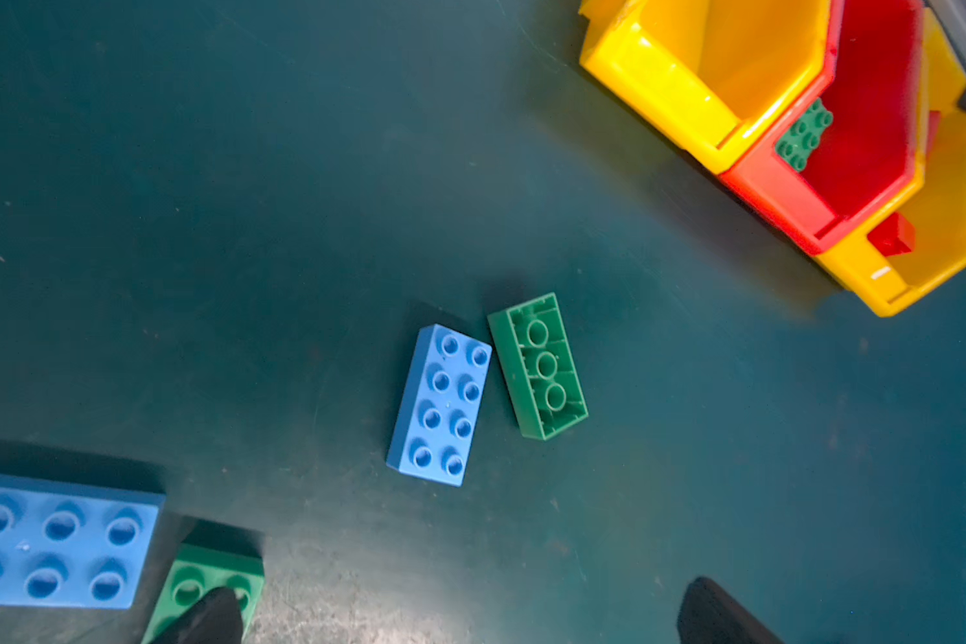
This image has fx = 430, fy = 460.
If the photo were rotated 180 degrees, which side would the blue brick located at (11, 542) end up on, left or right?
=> right
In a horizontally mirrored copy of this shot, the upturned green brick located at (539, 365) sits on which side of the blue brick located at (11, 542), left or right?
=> left
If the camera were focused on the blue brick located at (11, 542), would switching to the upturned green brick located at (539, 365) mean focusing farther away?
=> yes
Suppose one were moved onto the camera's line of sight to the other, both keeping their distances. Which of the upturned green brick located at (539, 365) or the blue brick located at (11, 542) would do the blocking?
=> the blue brick
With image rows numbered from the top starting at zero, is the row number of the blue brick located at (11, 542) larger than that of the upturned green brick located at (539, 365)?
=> yes
